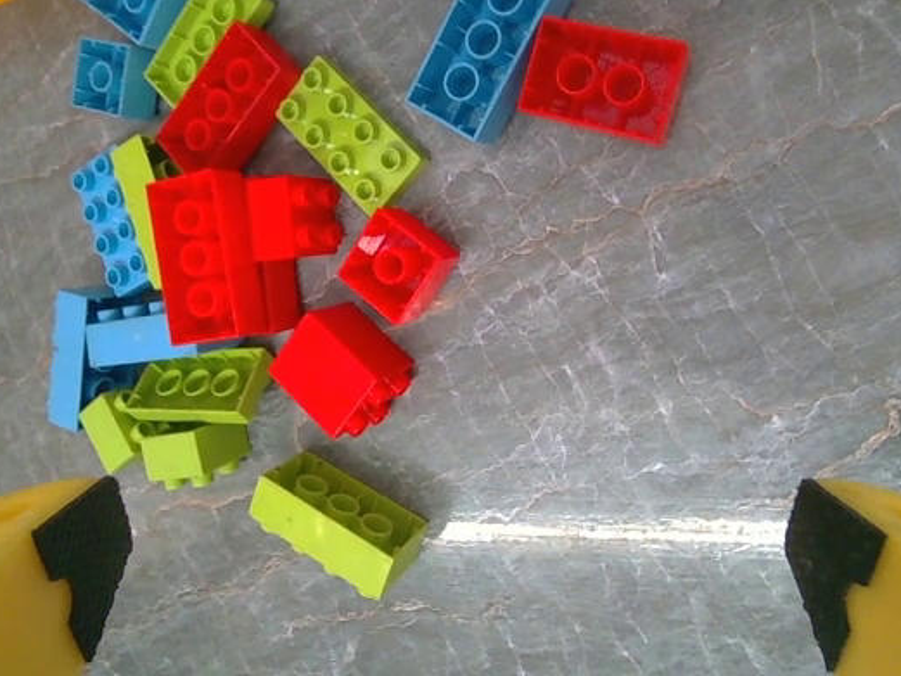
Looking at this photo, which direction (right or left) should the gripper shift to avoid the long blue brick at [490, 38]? left
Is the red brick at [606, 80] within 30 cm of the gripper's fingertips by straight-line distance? yes
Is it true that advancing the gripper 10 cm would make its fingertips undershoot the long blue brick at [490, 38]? yes
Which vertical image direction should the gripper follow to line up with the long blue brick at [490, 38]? up
